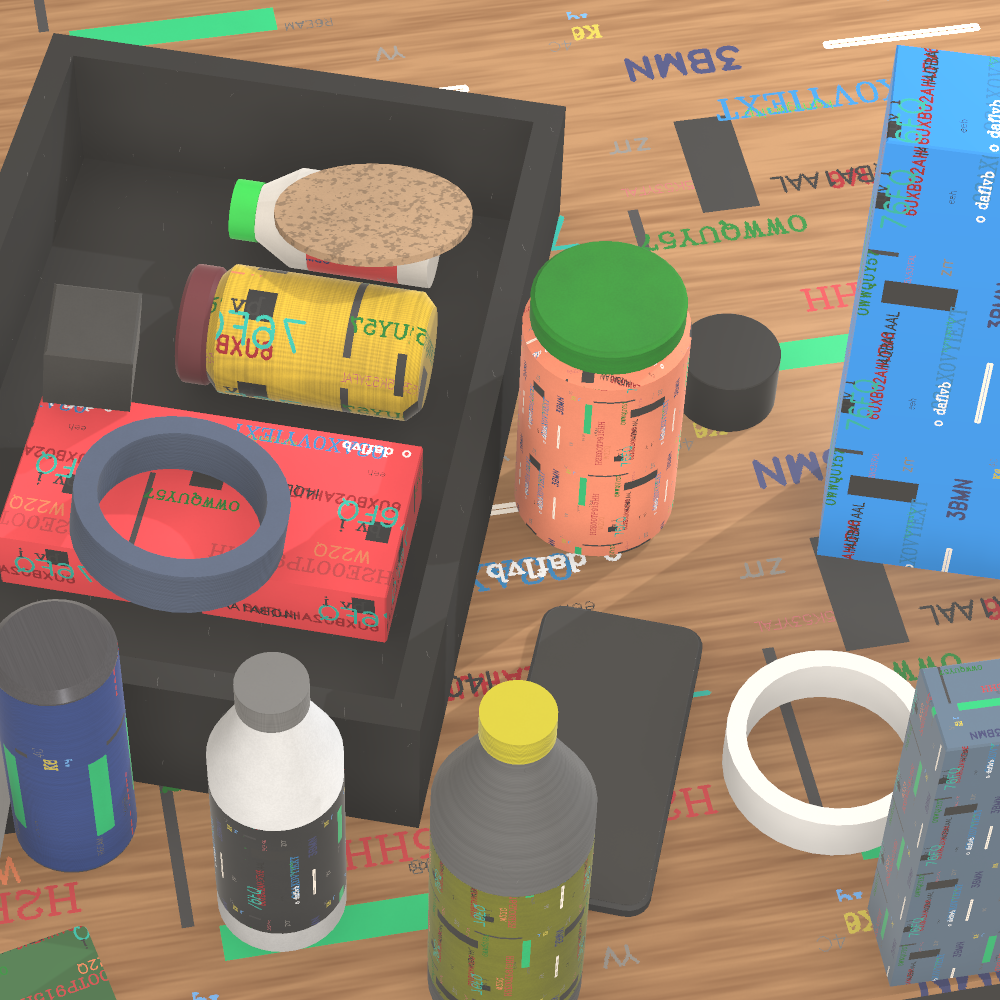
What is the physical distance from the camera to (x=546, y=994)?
1.328 meters

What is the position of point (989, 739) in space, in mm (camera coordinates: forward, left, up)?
(1238, -187, -92)

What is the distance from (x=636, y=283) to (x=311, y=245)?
18.1 cm

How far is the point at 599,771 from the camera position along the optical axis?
1429 millimetres

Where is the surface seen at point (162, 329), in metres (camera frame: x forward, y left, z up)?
(1.591, 0.166, 0.084)

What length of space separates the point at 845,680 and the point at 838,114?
37.7 cm

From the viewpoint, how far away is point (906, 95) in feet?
4.334

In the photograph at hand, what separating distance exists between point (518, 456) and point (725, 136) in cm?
28.0

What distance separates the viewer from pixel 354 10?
5.715ft

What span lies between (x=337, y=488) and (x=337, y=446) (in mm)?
25

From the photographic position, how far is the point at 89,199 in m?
1.645

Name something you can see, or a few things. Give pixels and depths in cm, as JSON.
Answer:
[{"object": "box", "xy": [209, 518], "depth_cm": 147.3}, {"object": "block", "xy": [91, 347], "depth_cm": 147.8}]

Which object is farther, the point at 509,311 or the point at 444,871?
the point at 509,311

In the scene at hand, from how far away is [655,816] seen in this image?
1.415 meters

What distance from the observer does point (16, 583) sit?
4.892ft

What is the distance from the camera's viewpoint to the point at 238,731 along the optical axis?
1.282 m

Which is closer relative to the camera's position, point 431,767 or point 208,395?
point 431,767
